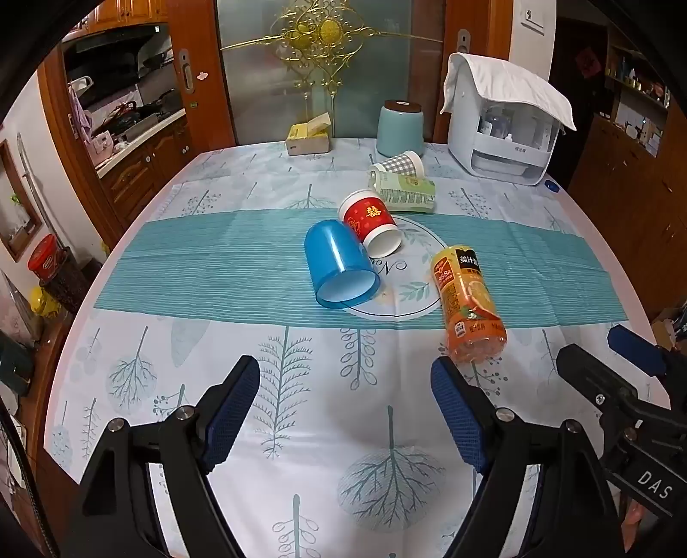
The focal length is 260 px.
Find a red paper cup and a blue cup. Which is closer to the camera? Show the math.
Red paper cup: at (363, 210), depth ≈ 33.0 cm
Blue cup: at (344, 277), depth ≈ 27.6 cm
Depths: 27.6 < 33.0
Answer: blue cup
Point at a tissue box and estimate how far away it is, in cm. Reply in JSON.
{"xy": [308, 138], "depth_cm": 54.7}
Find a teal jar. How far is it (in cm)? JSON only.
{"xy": [402, 119], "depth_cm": 47.7}
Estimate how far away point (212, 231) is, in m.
0.405
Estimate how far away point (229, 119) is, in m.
0.604
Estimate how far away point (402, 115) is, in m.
0.471
